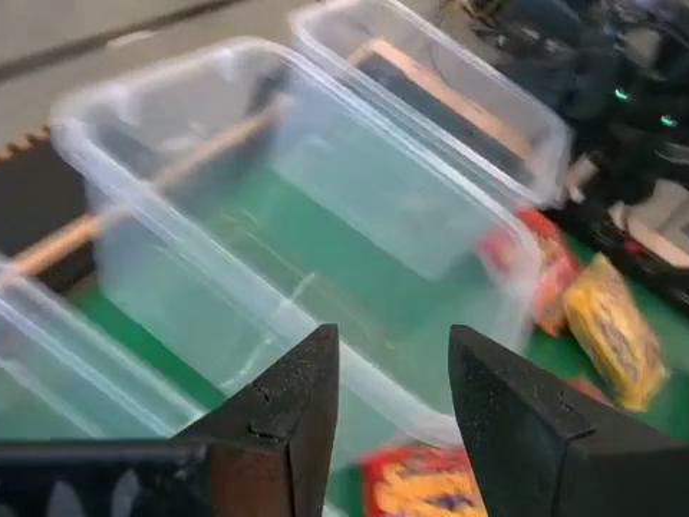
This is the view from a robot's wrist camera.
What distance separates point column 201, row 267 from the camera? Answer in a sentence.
The photo places point column 201, row 267 at a depth of 21.3 centimeters.
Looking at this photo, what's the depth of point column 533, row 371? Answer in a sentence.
From where the picture was taken, point column 533, row 371 is about 7.8 centimeters away.
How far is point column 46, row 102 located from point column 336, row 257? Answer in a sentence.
Point column 46, row 102 and point column 336, row 257 sit about 150.6 centimeters from each other.
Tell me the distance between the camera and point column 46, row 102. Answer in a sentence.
The distance from the camera to point column 46, row 102 is 149.7 centimeters.
